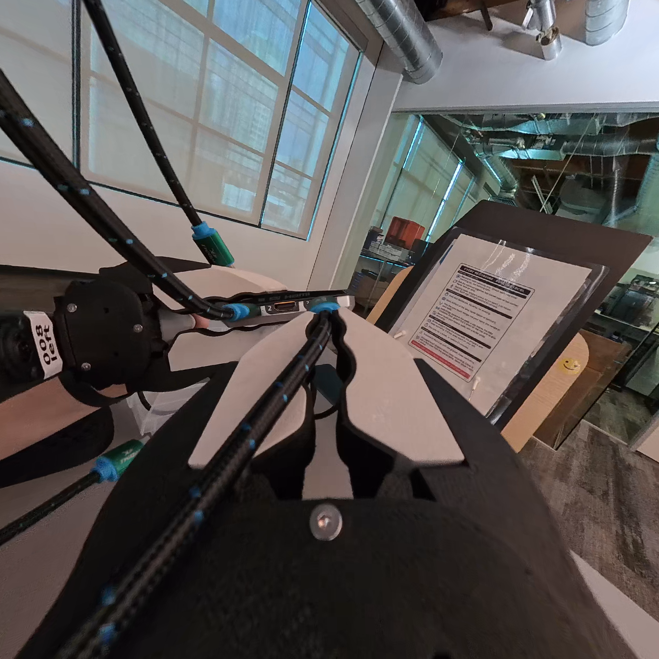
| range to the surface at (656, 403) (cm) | 443 |
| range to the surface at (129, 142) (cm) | 216 |
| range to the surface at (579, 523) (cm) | 159 |
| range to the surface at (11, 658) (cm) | 21 |
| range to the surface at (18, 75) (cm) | 171 |
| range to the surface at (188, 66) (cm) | 218 |
